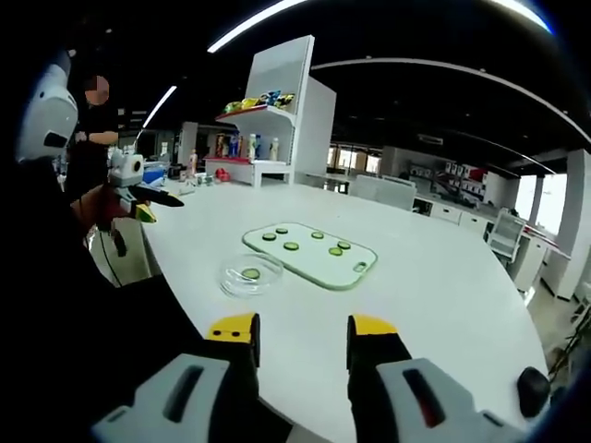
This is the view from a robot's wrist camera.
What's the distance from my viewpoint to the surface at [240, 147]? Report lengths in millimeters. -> About 1312 millimeters.
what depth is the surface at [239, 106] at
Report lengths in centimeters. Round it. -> About 130 centimeters.
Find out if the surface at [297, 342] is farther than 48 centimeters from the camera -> No.
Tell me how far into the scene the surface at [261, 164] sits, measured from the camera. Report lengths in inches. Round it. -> About 46 inches.
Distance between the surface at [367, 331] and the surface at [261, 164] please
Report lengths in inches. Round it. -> About 48 inches.
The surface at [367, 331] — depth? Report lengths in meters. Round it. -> About 0.08 meters.
